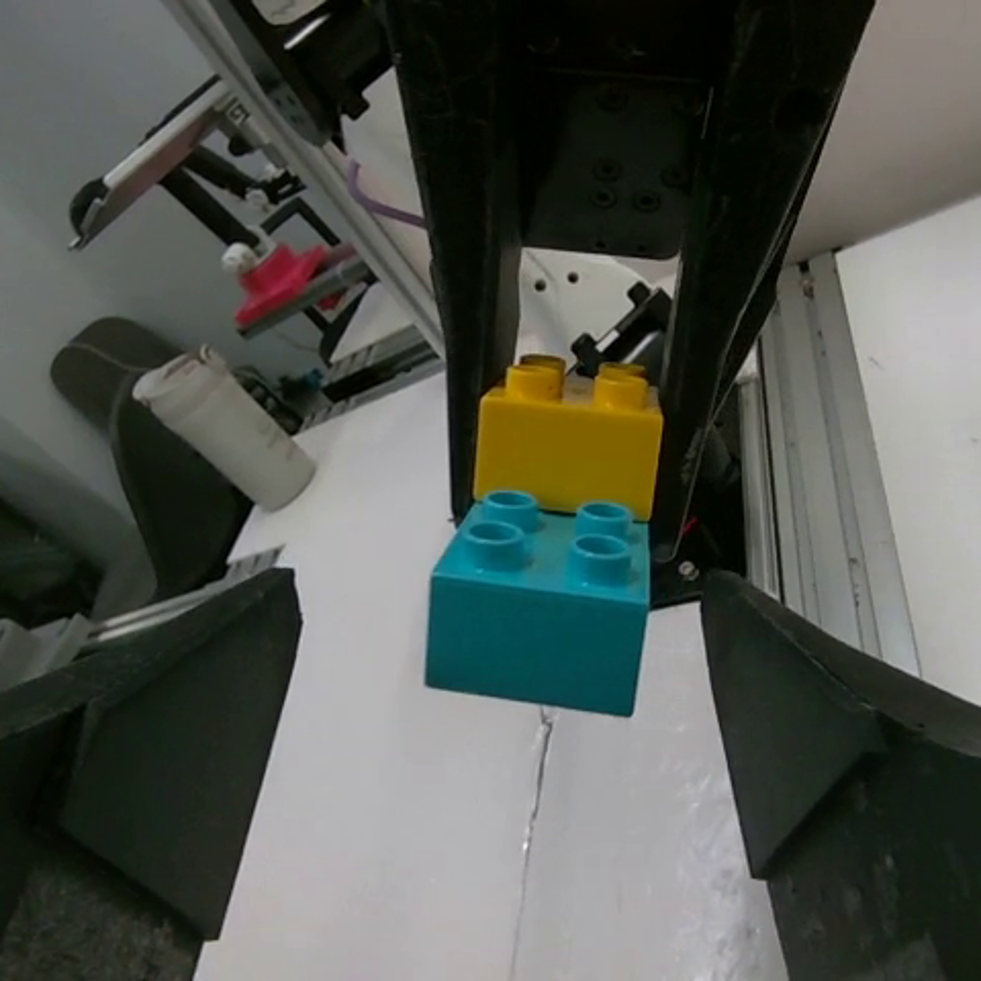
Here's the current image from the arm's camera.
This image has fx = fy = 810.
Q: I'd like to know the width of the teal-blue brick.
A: 0.030 meters
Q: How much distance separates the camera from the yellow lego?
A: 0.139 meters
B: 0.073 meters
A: A: 0.139 meters
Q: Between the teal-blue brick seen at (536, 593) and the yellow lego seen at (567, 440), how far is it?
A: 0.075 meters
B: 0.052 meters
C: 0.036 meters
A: C: 0.036 meters
